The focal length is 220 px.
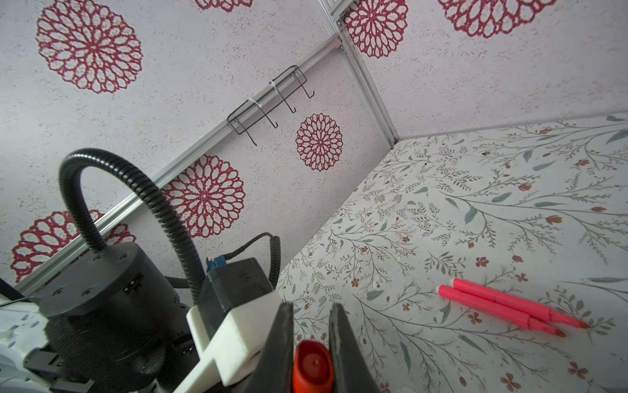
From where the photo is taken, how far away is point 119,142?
49.3 cm

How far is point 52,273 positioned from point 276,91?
619 millimetres

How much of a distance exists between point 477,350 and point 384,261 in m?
0.184

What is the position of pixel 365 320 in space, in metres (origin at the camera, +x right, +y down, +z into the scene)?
(0.088, 0.197, 0.358)

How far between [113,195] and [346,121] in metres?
0.664

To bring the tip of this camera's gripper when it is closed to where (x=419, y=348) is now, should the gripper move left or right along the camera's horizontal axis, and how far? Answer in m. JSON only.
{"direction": "right", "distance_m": 0.142}

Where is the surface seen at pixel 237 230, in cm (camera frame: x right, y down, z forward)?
(-21.1, 10.6, 62.6)

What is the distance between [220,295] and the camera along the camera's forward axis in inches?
4.30

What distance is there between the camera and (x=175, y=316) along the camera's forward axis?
0.183 m

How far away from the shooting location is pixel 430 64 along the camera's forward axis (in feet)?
1.836

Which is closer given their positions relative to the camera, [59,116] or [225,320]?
[225,320]

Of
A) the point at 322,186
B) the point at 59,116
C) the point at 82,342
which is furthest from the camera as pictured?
the point at 322,186

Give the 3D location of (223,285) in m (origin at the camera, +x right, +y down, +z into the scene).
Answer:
(-0.045, 0.045, 0.112)

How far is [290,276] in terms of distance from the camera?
0.568 m

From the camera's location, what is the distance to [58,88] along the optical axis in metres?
0.443

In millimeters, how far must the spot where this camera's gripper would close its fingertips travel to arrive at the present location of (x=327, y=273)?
417

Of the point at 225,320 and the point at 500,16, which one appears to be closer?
the point at 225,320

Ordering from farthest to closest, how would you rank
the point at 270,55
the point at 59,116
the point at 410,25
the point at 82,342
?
the point at 270,55 > the point at 410,25 > the point at 59,116 > the point at 82,342

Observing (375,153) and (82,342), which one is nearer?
(82,342)

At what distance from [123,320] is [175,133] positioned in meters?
0.493

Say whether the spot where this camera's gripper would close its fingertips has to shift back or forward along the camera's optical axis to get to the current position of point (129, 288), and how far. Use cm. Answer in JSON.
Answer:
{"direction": "forward", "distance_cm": 5.2}

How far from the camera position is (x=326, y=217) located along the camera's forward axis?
2.463 ft

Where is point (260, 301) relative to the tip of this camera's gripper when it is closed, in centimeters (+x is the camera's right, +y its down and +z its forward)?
(-2.6, 0.3, 2.0)

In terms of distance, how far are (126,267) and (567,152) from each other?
591 millimetres

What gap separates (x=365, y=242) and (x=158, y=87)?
23.01 inches

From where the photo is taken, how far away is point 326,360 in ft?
0.208

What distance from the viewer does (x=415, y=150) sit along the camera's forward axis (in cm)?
64.2
